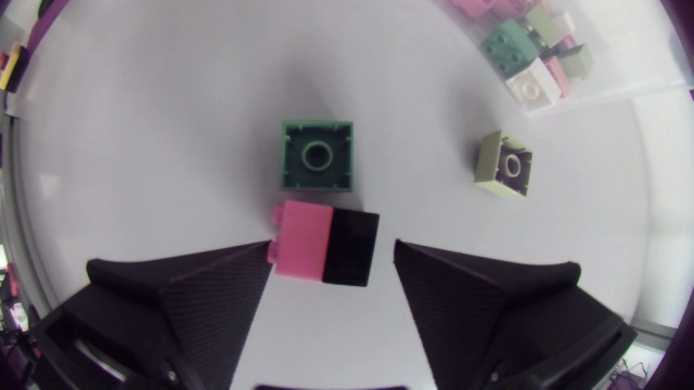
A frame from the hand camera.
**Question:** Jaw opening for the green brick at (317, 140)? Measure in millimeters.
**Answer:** approximately 31 millimeters

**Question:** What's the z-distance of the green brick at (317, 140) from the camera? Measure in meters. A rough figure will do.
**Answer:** approximately 0.11 meters

